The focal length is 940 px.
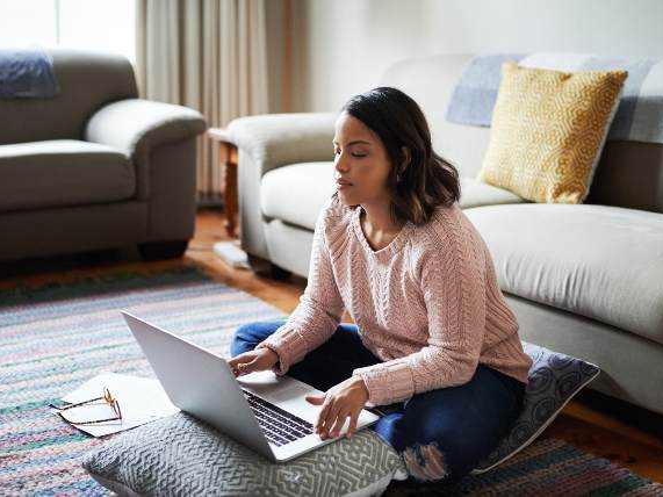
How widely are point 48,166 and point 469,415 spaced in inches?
85.5

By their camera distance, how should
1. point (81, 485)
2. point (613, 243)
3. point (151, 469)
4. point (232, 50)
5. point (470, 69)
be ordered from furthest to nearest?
point (232, 50)
point (470, 69)
point (613, 243)
point (81, 485)
point (151, 469)

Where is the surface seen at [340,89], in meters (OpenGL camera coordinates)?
(0.05, 0.78, -4.58)

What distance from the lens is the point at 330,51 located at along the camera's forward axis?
4.63 metres

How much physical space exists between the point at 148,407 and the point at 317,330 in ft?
1.56

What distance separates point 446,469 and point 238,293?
1748 millimetres

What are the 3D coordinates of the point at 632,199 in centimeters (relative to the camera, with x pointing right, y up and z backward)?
(87, 14, -272)

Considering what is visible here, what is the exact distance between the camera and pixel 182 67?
463 cm

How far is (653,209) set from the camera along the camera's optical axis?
8.71 feet

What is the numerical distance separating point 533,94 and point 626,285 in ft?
3.24

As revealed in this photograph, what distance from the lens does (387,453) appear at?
5.09 feet

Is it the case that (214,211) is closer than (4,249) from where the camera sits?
No

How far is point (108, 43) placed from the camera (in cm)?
451

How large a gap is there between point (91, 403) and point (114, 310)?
873mm

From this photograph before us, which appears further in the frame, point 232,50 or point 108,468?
point 232,50

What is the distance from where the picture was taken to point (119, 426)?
2034mm

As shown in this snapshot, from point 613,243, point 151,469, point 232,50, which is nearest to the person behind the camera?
point 151,469

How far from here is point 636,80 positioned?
2.76 metres

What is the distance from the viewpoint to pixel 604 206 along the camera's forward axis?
106 inches

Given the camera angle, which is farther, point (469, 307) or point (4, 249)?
point (4, 249)

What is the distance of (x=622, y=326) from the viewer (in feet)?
6.71

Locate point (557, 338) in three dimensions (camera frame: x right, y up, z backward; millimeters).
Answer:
(539, -214, -2242)

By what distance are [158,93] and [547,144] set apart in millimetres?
2358
